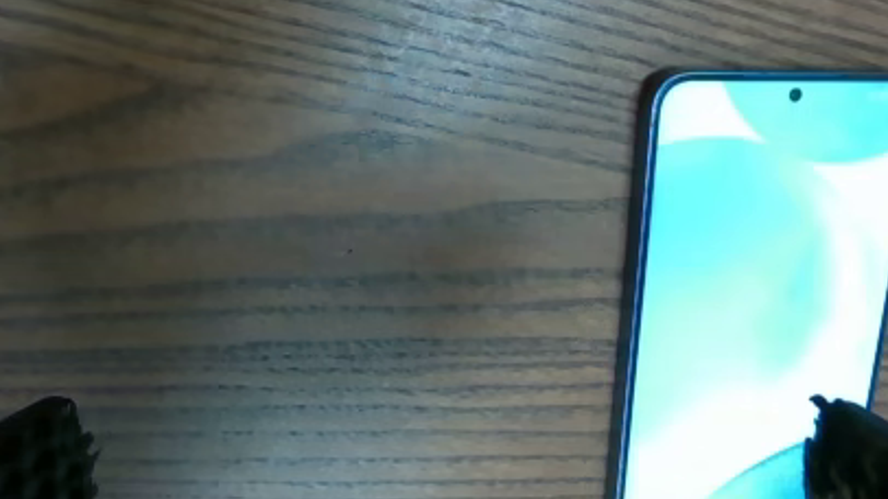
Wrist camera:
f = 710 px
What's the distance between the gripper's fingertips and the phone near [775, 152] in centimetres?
12.5
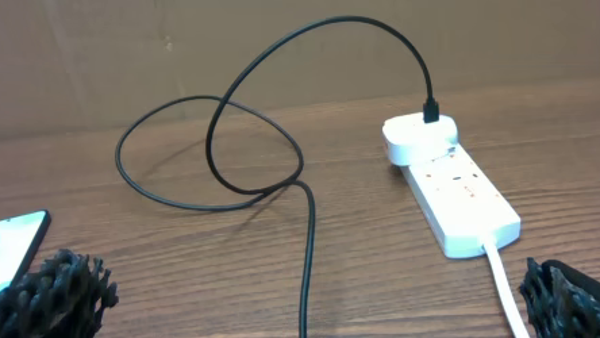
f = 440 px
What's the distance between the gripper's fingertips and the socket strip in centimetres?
28.2
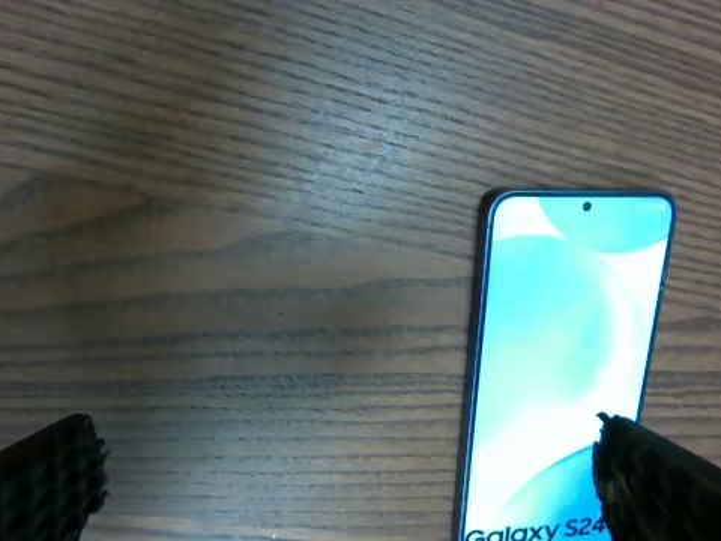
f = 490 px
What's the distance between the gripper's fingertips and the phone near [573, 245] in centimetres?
12.5
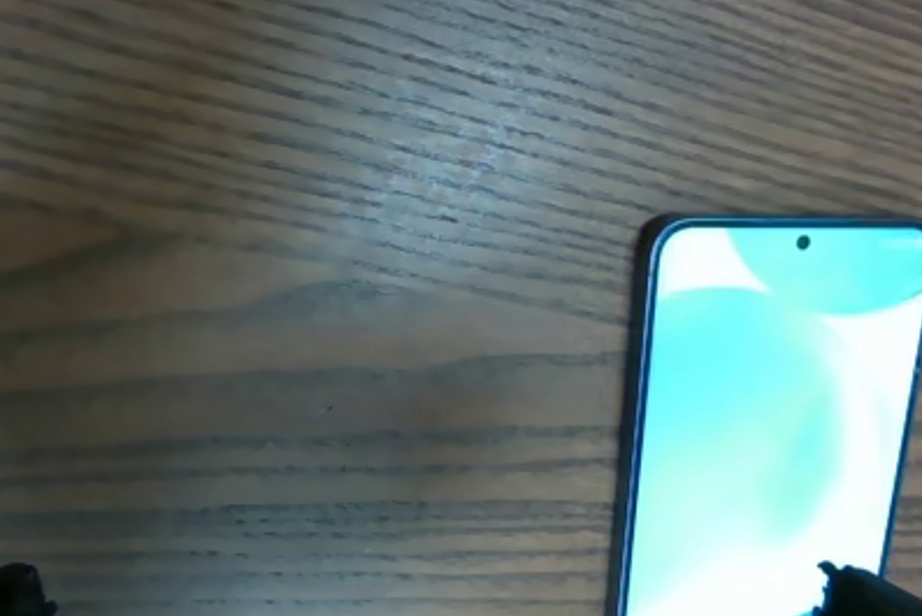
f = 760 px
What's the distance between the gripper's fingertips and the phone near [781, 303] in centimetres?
12.5
